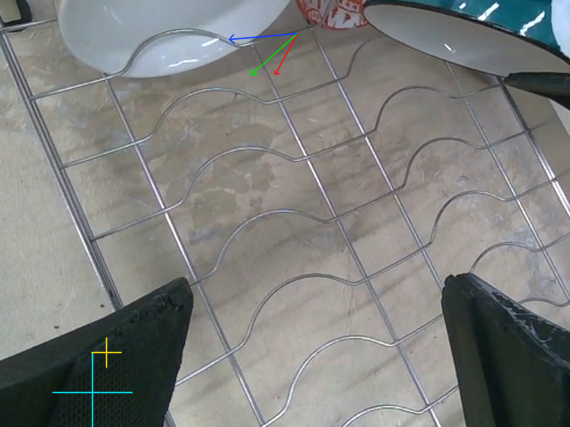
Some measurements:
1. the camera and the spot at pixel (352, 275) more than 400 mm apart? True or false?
False.
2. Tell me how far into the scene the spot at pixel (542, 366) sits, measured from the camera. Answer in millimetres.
81 mm.
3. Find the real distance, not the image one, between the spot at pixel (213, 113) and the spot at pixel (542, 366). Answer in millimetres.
276 mm.
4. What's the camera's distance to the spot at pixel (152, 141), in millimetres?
312 mm.
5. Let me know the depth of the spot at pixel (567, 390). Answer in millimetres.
72 mm.
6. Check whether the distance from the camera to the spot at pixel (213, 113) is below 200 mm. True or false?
False.
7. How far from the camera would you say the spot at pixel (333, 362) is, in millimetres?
304 mm.
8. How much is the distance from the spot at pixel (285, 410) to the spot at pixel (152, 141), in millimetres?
177 mm.
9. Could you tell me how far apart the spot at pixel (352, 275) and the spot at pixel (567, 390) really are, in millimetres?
249 mm.
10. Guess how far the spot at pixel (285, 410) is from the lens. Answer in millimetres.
289 mm.
